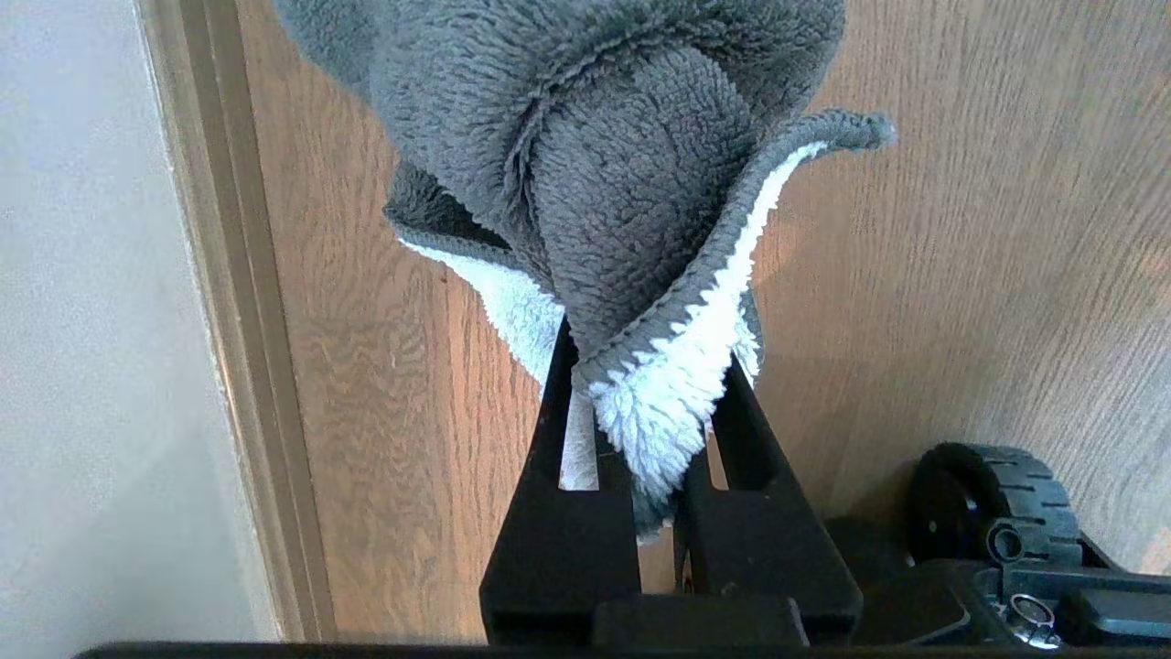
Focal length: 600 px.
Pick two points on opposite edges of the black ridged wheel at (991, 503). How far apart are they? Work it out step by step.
Actual size ≈ 13.1 cm
Opposite edges: (907, 501), (1069, 505)
Size in pixels = sqrt((1069 - 907)^2 + (505 - 501)^2) = 162 px
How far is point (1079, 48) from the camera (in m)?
0.397
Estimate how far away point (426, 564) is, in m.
0.622
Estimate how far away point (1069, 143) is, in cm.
42.4
